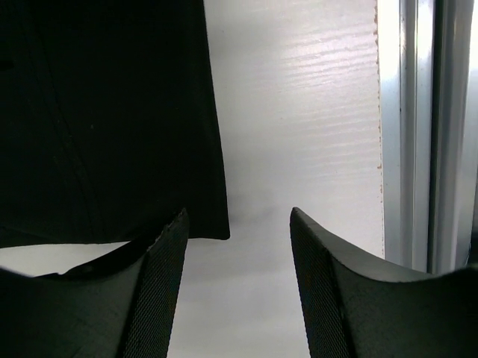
The left/right gap between the gripper fingers and the rail at (x=418, y=134) measures 10.5 centimeters to the right.
Aligning the TCP with the shirt at (x=104, y=112) requires a shift to the left.
Only counting the approach direction, the shirt at (x=104, y=112) is forward of the fingertip plane by 4.2 centimeters.
